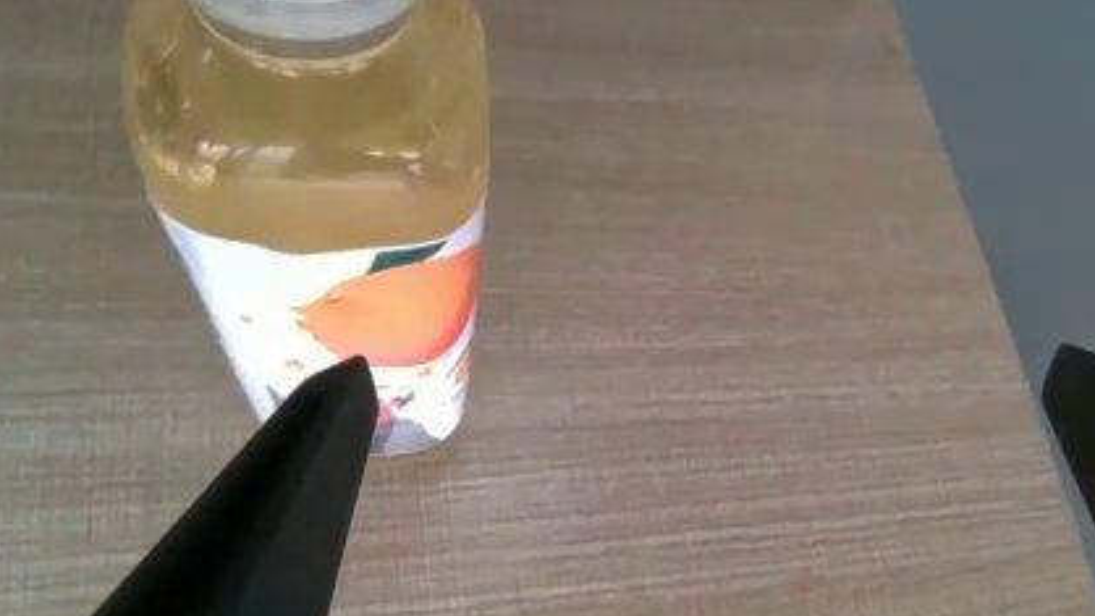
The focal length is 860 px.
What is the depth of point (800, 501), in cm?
30.6
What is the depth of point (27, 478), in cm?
24.3
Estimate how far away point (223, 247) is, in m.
0.152
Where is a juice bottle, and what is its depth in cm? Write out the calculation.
Location: (315, 192)
Edge pixels: (153, 205), (483, 205)
Size in pixels = 483 - 153 = 330 px
True size ~ 5.8 cm
Distance from the camera = focal length * true size / size in pixels = 860 * 5.8 / 330 = 15.1 cm
